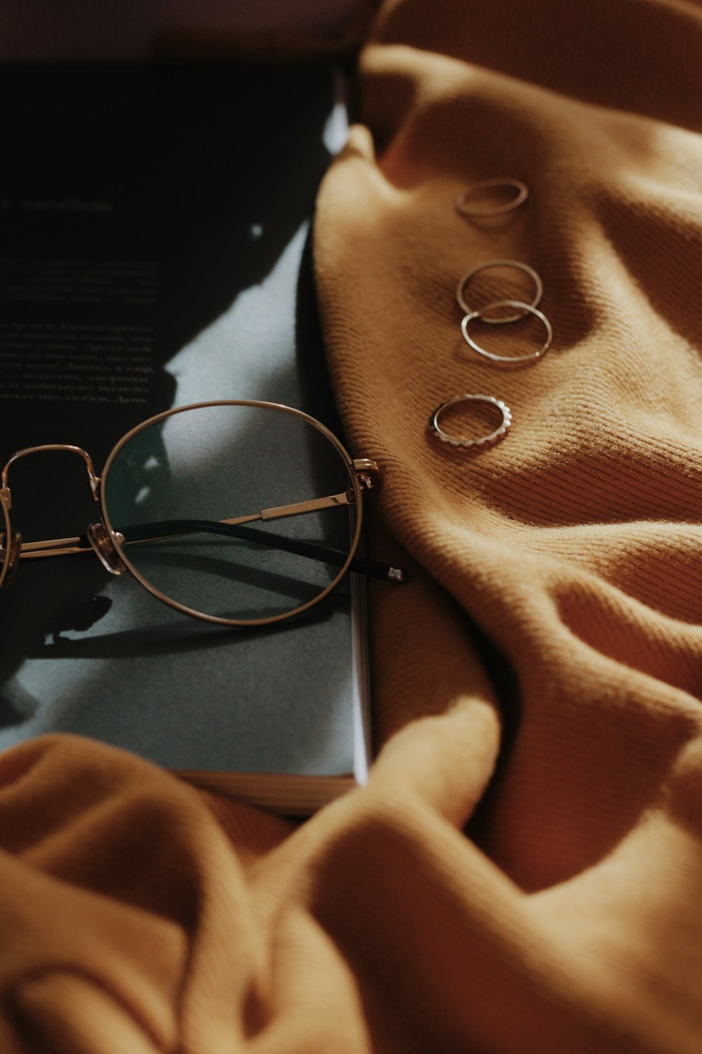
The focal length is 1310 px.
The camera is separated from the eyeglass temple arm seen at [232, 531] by 10.4 inches.
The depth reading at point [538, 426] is 10.6 inches.
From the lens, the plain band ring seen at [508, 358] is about 11.2 inches away.
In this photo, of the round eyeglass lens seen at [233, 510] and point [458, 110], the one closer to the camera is the round eyeglass lens seen at [233, 510].
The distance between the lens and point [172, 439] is 10.7 inches.
